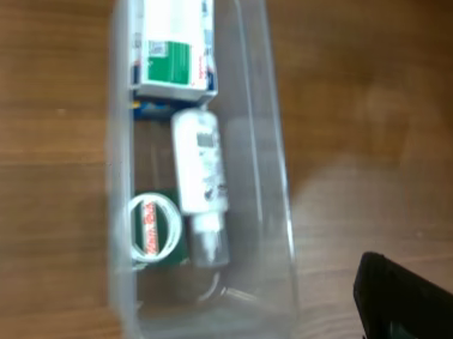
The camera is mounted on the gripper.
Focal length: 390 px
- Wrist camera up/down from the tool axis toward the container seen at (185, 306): down
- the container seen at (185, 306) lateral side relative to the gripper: right
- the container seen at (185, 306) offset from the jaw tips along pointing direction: 17.9 centimetres
